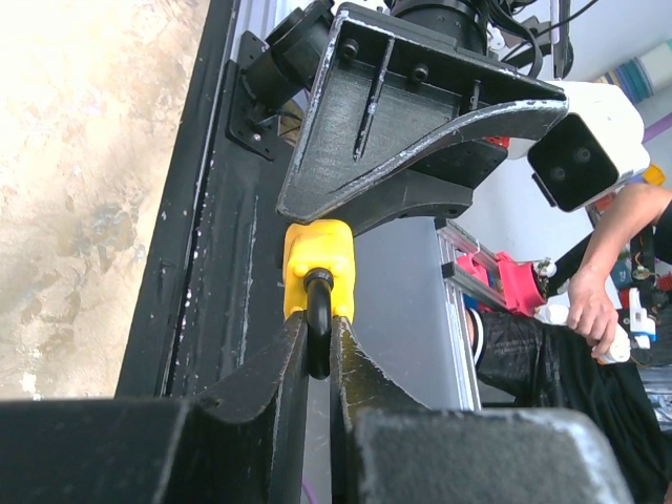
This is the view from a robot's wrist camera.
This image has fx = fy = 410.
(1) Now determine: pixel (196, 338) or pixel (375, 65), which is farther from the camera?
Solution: Pixel (196, 338).
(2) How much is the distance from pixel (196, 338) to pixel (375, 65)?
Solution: Approx. 11.0in.
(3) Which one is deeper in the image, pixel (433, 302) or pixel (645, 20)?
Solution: Pixel (645, 20).
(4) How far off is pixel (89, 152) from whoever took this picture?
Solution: Approx. 13.5in.
